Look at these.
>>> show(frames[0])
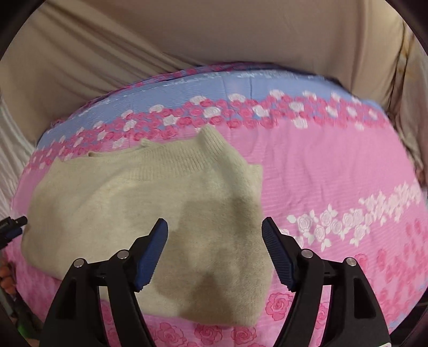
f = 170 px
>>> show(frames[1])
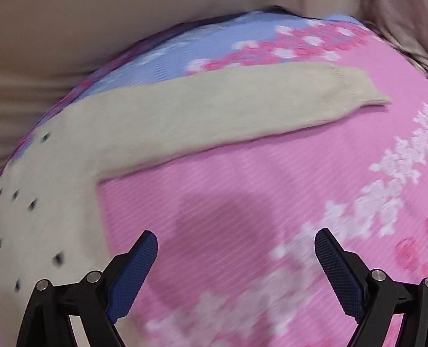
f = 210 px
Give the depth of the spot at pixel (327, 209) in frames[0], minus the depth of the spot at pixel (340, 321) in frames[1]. 7.5 centimetres
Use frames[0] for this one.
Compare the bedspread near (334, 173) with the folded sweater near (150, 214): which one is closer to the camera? The folded sweater
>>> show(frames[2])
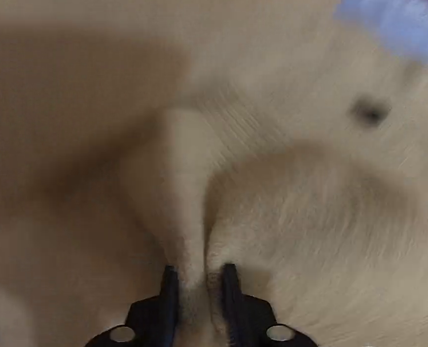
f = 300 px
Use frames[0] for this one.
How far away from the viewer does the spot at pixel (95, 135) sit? Roughly 34.4 centimetres
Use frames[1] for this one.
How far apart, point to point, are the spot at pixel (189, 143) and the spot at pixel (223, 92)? Roughly 9.2 centimetres
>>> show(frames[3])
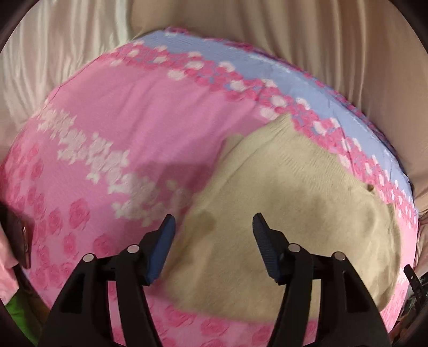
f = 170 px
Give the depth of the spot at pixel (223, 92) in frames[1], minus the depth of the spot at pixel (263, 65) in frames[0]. -15.0 centimetres
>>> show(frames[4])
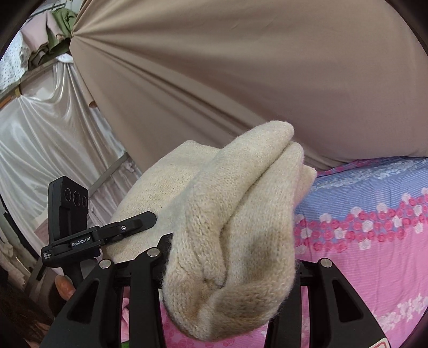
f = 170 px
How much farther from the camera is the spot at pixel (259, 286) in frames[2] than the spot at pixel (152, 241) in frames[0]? 3.3 centimetres
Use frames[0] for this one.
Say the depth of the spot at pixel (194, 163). Roughly 23.0 centimetres
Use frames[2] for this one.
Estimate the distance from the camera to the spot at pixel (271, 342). Roughly 7.1 centimetres
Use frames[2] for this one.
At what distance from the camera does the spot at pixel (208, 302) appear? Roughly 11.2 centimetres
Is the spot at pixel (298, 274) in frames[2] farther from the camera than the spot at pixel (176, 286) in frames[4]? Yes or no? Yes
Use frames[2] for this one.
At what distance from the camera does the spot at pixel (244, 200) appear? Roughly 13.3 centimetres
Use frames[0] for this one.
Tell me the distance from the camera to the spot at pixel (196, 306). Roughly 12.1 centimetres
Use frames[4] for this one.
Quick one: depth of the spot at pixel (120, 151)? Roughly 68.6 centimetres
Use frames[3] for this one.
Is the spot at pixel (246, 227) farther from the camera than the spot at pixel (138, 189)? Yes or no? No
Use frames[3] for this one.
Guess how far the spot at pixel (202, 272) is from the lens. Roughly 12.2 centimetres
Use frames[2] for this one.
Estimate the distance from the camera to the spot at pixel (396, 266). Roughly 11.8 centimetres
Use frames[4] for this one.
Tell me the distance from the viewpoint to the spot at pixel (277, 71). Roughly 29.1 centimetres
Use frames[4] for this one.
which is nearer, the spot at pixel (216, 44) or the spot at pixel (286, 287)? The spot at pixel (286, 287)
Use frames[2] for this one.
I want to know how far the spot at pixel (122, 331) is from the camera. Roughly 7.4 centimetres
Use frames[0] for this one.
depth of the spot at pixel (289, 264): Roughly 6.8 centimetres
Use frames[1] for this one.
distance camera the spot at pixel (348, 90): Roughly 24.0 centimetres
